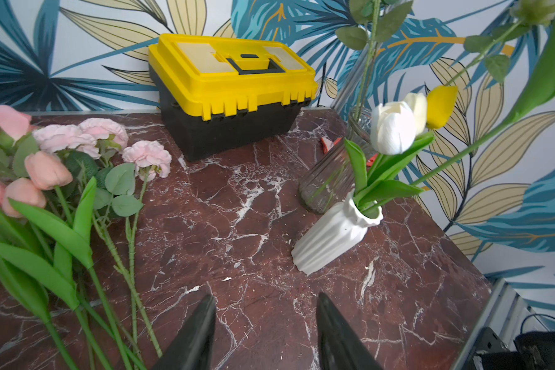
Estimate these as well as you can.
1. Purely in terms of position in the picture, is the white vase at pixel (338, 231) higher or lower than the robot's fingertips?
Higher
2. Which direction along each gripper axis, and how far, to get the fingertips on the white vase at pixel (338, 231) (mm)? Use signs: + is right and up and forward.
104, -100, 170
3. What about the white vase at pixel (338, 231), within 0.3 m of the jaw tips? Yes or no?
Yes
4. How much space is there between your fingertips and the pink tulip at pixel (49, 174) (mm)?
315
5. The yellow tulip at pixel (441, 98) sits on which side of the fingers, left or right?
right
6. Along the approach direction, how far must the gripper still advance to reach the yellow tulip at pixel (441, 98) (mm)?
179
